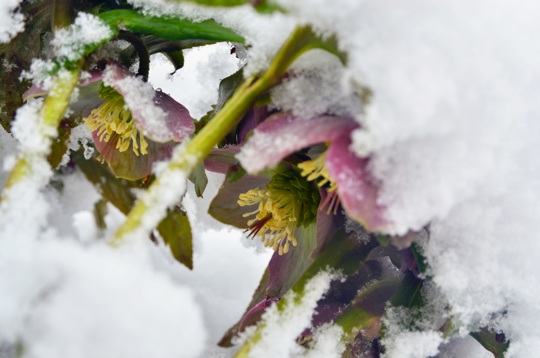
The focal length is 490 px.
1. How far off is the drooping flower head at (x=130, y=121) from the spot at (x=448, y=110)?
roughly 12.7 centimeters
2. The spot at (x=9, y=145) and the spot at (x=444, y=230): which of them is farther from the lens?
I think the spot at (x=9, y=145).
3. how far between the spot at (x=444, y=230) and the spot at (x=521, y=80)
Straight line: 4.1 centimeters.
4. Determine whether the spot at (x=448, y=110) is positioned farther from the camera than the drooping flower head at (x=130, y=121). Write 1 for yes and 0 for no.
0
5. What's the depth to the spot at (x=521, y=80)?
Approximately 10.5 centimeters.
